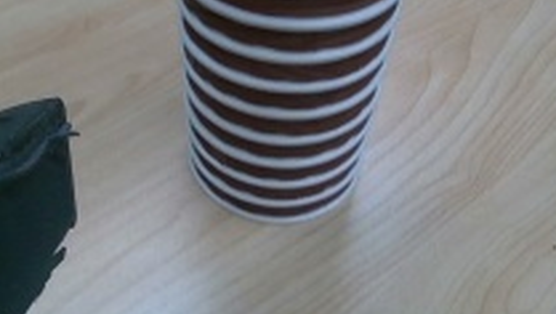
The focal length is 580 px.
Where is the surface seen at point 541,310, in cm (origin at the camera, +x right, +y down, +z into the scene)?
(11.3, 6.5, 25.8)

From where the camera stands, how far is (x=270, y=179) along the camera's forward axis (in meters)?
0.251

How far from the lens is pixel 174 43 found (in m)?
0.350

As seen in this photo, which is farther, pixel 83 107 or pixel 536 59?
pixel 536 59

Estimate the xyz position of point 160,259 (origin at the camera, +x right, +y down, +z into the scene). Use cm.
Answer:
(-5.2, 4.5, 26.0)

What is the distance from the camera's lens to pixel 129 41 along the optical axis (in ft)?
1.148

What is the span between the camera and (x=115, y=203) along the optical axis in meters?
0.276

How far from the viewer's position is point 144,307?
24.6cm

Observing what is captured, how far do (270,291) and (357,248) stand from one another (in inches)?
1.79

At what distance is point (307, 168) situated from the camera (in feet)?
0.809

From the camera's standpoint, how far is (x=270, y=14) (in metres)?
0.184

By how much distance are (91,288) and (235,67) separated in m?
0.116

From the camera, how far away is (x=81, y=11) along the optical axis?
36.4 cm

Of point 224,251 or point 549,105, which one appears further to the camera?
point 549,105

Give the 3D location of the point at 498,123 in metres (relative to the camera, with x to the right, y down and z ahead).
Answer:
(0.124, -0.019, 0.327)

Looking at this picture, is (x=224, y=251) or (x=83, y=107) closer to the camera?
(x=224, y=251)

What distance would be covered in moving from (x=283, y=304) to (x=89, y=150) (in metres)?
0.126

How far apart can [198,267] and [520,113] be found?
0.202 meters

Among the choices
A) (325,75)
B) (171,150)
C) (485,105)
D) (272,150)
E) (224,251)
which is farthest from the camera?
(485,105)

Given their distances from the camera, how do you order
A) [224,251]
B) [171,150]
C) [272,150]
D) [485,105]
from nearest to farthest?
[272,150] < [224,251] < [171,150] < [485,105]

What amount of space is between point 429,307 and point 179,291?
0.106 m

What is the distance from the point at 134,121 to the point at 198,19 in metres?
0.119

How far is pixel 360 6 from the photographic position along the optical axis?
0.187 m
